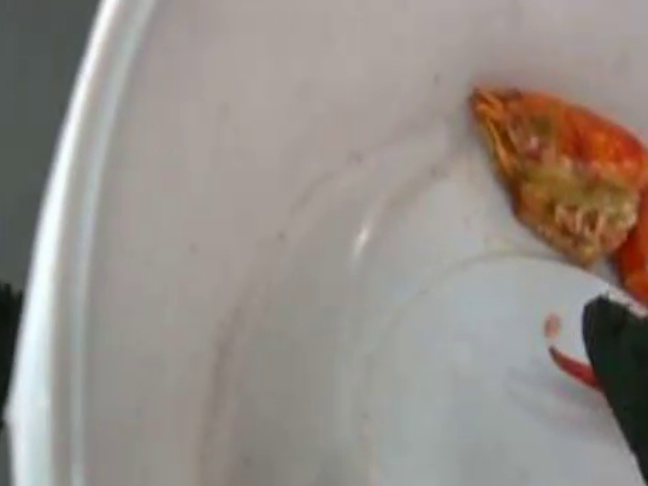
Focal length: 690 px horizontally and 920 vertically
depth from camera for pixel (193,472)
0.166 metres.
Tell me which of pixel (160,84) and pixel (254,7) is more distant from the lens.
Pixel (254,7).
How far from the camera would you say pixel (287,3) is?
0.157 metres.
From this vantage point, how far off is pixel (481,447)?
0.185 metres.
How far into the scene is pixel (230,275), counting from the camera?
0.181 metres.
